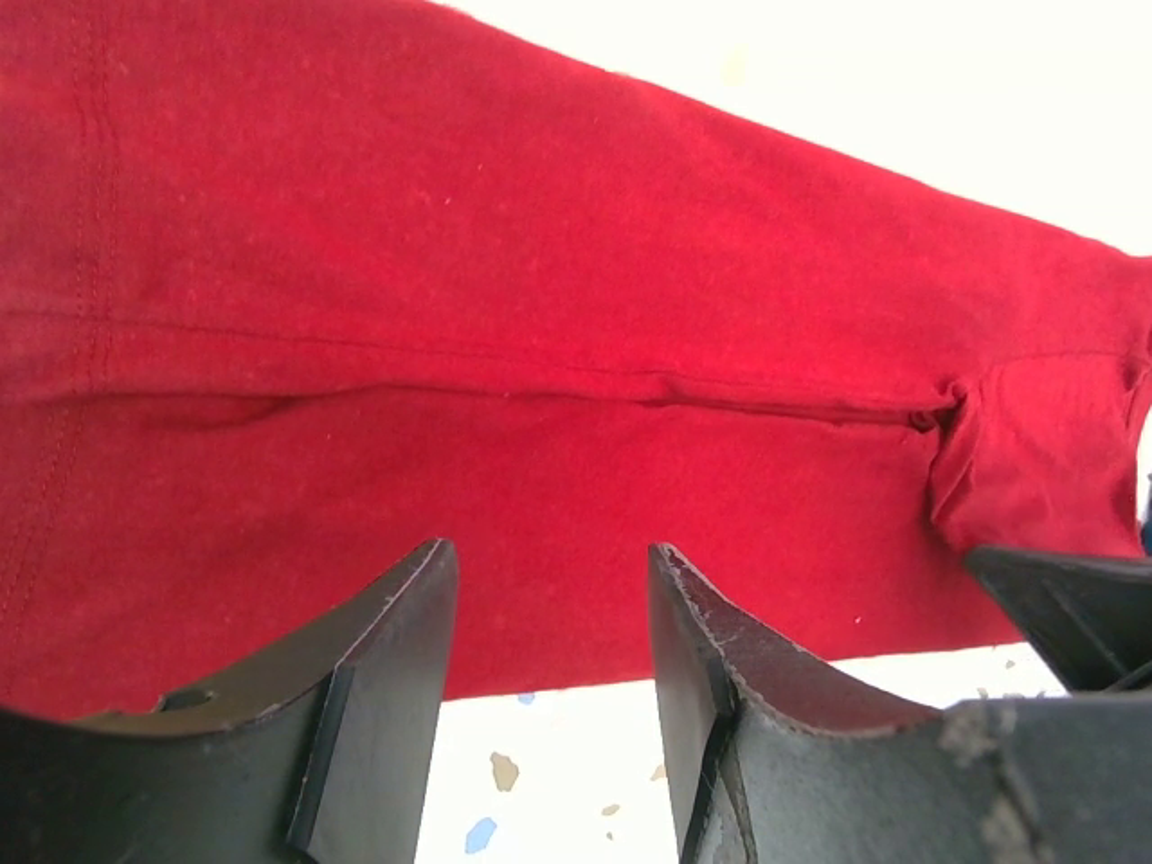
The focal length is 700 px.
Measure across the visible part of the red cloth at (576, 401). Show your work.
Actual size: about 23.4 cm
Edge pixels: (576, 63), (576, 683)
Size in the image = 683 - 63 = 620 px
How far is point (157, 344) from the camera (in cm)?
18.9
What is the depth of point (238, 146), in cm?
20.0
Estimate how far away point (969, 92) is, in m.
0.37
